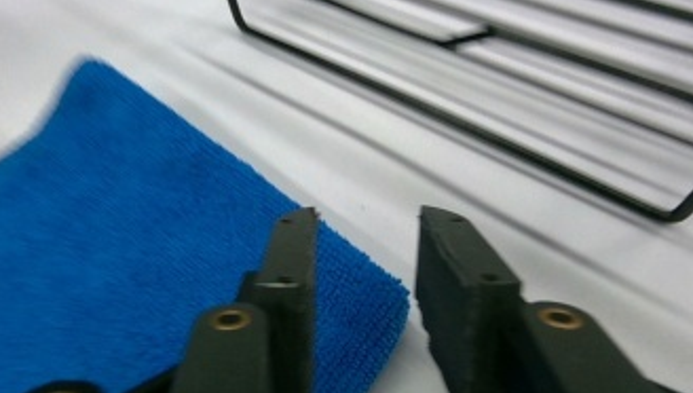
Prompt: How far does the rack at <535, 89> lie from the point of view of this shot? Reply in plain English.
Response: Somewhere near 18.6cm.

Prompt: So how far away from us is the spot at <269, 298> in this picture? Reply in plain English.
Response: 7.0cm, roughly.

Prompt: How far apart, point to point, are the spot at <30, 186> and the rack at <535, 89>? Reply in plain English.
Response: About 19.6cm, straight-line.

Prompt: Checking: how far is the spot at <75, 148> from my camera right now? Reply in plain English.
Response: The depth is 17.0cm.

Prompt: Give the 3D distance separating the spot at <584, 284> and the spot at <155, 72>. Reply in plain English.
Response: It's about 19.7cm.

